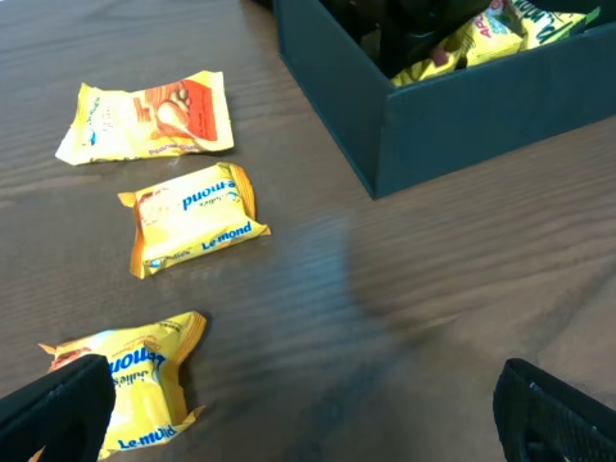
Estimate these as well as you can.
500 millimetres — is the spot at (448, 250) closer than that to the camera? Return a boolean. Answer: True
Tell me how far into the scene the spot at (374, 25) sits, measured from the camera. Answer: Roughly 237 millimetres.
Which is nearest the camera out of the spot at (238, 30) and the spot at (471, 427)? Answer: The spot at (471, 427).
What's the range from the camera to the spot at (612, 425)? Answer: Roughly 65 millimetres.
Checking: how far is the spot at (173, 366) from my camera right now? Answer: Roughly 195 millimetres.
